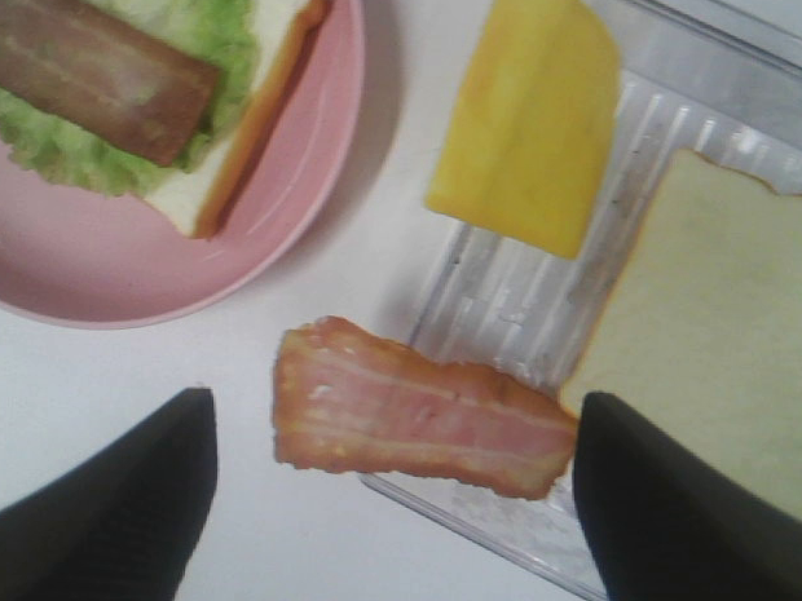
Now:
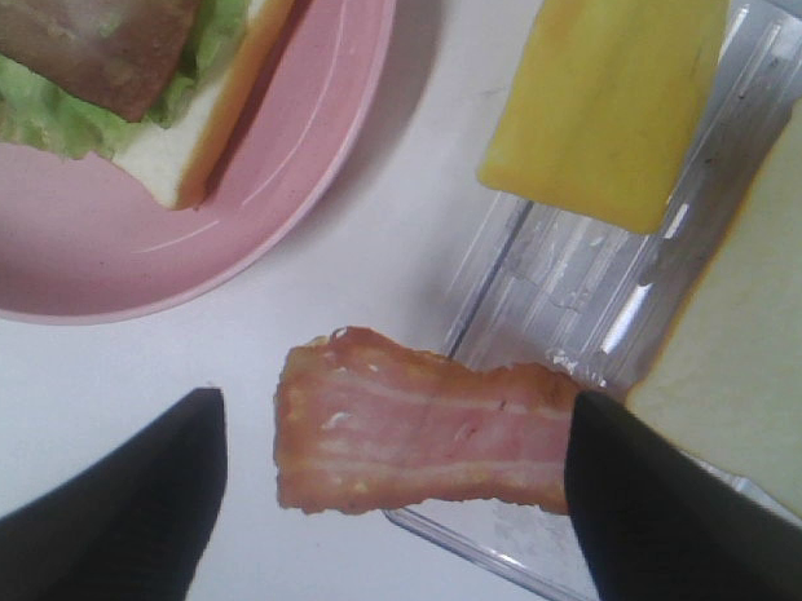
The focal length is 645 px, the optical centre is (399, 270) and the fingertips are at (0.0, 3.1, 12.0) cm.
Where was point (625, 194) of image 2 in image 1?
[543, 222]
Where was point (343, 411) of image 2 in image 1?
[326, 384]
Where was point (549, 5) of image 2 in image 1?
[468, 79]
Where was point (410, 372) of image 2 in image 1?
[378, 356]
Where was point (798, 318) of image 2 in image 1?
[684, 320]
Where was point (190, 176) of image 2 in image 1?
[206, 211]
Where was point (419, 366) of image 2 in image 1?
[385, 351]
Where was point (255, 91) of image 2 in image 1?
[257, 147]
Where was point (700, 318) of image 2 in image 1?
[612, 325]
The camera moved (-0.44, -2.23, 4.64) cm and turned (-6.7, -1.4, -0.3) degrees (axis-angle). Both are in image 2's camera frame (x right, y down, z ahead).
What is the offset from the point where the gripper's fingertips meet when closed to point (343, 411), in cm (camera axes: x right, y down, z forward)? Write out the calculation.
Same point in image 1: (326, 384)
Lens distortion: small
With the camera's turn undone = (326, 384) rotated by (6.7, 1.4, 0.3) degrees = (342, 307)
Parallax in y = 307 - 411 = -104 px
Pixels from centre = 307 - 270 = 37 px
Depth = (focal length × move down - pixels from centre × move ahead) / parallax = (645 × (-2.23) - 37 × 4.64) / (-104) = (-1438.35 - 171.68) / (-104) = -1610.03 / (-104) = 15.5 cm
Right of the camera = (x - centre x) × depth / focal length = (343 - 399) × 15.5 / 645 = -1.3 cm
Down from the camera = (y - centre y) × depth / focal length = (411 - 270) × 15.5 / 645 = 3.4 cm
Offset = (right, down, depth) - fingertips = (-1.3, 3.4, 15.5) - (0.0, 3.1, 12.0) = (-1.3, 0.3, 3.5) cm
Is that point where the fingertips would close? no
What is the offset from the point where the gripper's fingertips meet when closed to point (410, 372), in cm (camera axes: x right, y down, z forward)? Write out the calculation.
Same point in image 1: (378, 356)
Lens distortion: small
With the camera's turn undone = (378, 356) rotated by (6.7, 1.4, 0.3) degrees = (394, 280)
Parallax in y = 280 - 372 = -92 px
Pixels from centre = 280 - 270 = 10 px
Depth = (focal length × move down - pixels from centre × move ahead) / parallax = (645 × (-2.23) - 10 × 4.64) / (-92) = (-1438.35 - 46.4) / (-92) = -1484.75 / (-92) = 16.1 cm
Right of the camera = (x - centre x) × depth / focal length = (410 - 399) × 16.1 / 645 = 0.3 cm
Down from the camera = (y - centre y) × depth / focal length = (372 - 270) × 16.1 / 645 = 2.5 cm
Offset = (right, down, depth) - fingertips = (0.3, 2.5, 16.1) - (0.0, 3.1, 12.0) = (0.3, -0.6, 4.1) cm
Is that point where the fingertips would close? no
